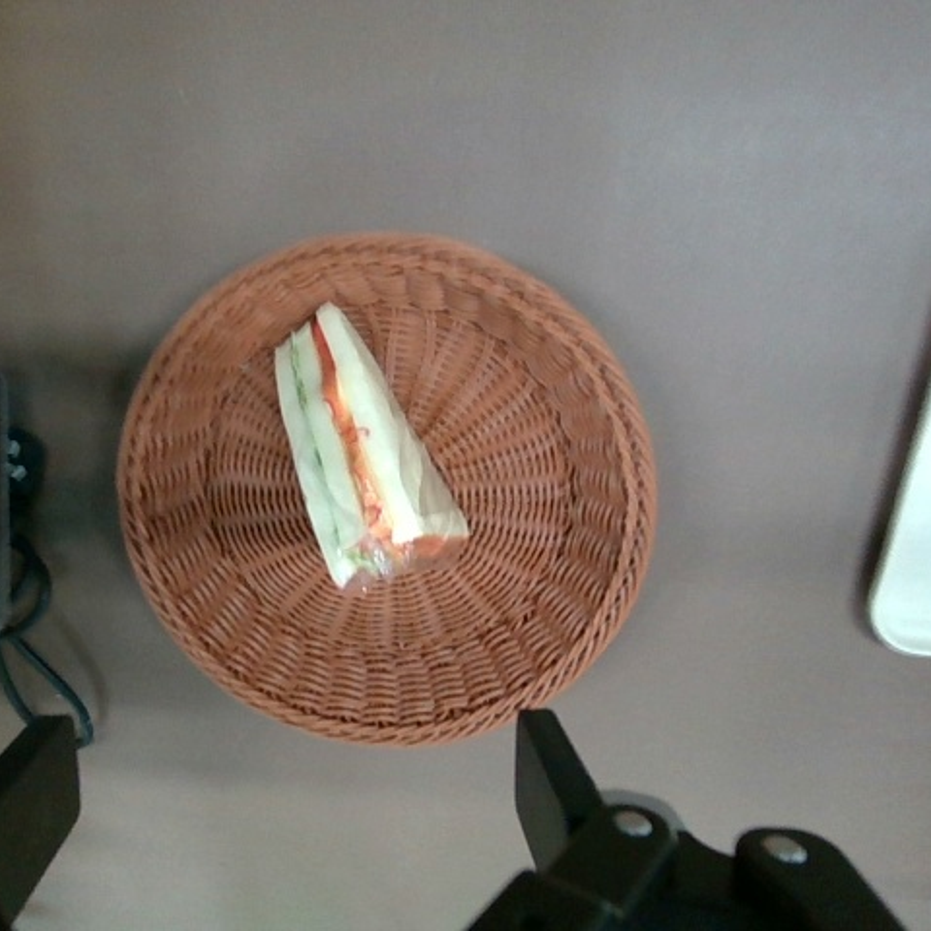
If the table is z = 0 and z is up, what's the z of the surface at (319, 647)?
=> It's 18 millimeters up.
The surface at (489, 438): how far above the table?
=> Its height is 19 millimeters.
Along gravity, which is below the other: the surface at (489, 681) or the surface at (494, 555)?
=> The surface at (494, 555) is lower.
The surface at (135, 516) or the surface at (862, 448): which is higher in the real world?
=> The surface at (135, 516) is higher.
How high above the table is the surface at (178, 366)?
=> Its height is 53 millimeters.
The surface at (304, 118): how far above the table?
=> Its height is 0 millimeters.
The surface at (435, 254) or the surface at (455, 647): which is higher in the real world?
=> The surface at (435, 254) is higher.
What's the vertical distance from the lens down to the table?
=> The camera is at 438 millimeters.
